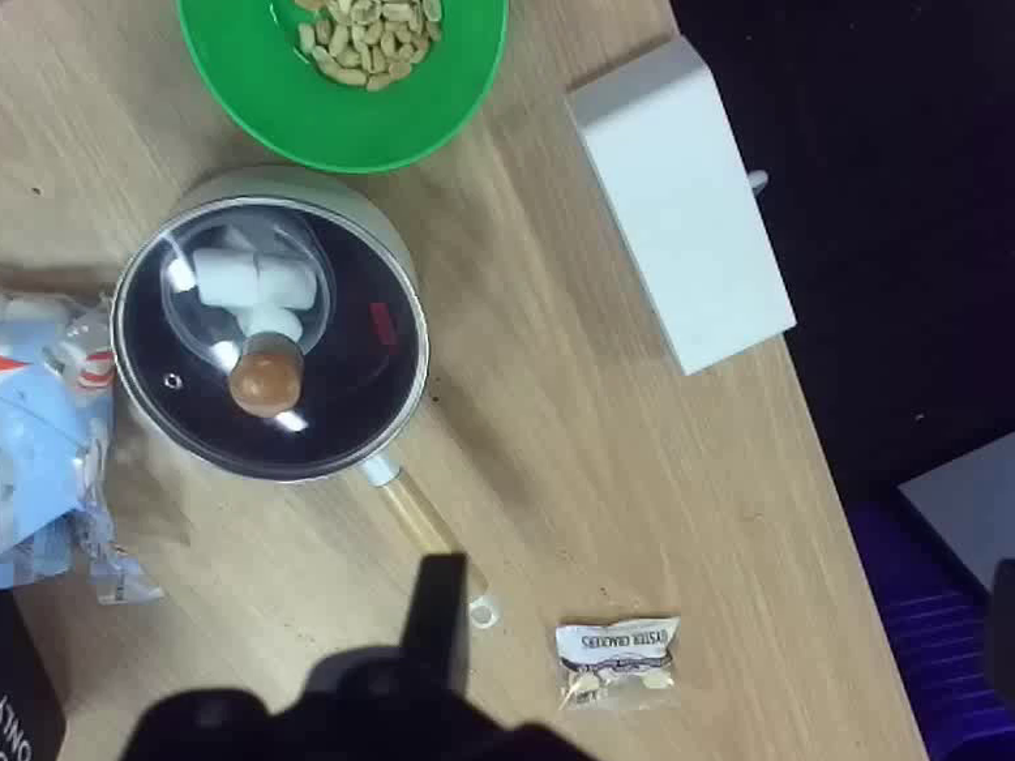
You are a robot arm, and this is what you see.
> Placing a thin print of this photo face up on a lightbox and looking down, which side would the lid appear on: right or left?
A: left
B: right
A
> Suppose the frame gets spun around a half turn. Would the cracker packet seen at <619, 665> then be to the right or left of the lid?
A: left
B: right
A
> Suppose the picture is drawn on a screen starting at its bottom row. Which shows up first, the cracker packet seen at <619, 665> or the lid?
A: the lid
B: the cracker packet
B
